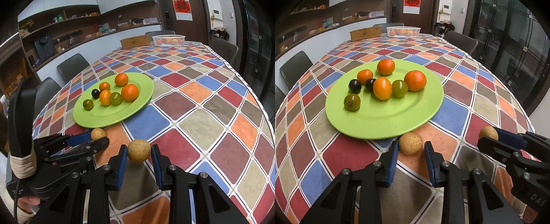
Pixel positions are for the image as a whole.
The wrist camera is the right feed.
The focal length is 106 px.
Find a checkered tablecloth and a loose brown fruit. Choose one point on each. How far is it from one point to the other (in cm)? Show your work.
Checkered tablecloth: at (452, 114), depth ≈ 17.0 cm
Loose brown fruit: at (410, 143), depth ≈ 11.1 cm
Difference in the image plane ≈ 7.8 cm
Depth difference = 17.0 - 11.1 = 5.9 cm
Total distance = √(difference in the image plane² + depth difference²) = √(7.8² + 5.9²) = 9.8 cm
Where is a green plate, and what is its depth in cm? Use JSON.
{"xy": [395, 124], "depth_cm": 13.1}
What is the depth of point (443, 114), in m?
0.168
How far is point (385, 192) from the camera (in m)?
0.093
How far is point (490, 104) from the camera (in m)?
0.201
